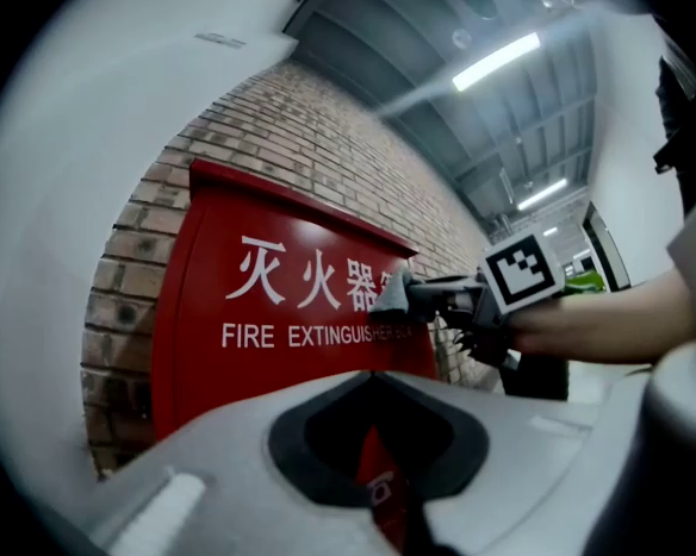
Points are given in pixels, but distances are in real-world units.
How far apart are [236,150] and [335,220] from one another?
44.6 cm

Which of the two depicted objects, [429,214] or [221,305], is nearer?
[221,305]

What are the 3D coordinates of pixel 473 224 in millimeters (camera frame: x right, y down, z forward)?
(2011, -885, 2444)

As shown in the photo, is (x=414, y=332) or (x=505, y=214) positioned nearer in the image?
(x=414, y=332)

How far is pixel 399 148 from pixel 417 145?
1.05 meters

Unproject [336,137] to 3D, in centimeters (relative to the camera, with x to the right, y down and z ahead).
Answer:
(-6.7, -69.2, 75.8)

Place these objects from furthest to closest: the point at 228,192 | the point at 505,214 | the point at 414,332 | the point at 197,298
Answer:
the point at 505,214
the point at 414,332
the point at 228,192
the point at 197,298

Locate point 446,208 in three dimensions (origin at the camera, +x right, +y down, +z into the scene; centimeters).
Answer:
(93.7, -67.6, 152.4)

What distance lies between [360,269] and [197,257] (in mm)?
174

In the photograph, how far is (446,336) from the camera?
2.246 feet

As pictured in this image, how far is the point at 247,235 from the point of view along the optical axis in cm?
15.7

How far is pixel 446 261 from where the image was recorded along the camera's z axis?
987 millimetres

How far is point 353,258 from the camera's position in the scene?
0.754 feet

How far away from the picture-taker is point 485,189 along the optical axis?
7.568ft

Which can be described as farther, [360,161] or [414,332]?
[360,161]

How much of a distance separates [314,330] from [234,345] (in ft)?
0.23

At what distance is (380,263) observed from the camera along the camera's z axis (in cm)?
26.1

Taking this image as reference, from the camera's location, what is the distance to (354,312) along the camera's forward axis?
20.0cm

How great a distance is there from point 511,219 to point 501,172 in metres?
1.84

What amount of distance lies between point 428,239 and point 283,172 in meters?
0.79

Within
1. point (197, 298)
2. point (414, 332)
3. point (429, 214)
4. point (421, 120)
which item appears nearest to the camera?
point (197, 298)

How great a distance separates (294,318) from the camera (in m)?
0.16

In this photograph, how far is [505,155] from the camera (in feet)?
6.17
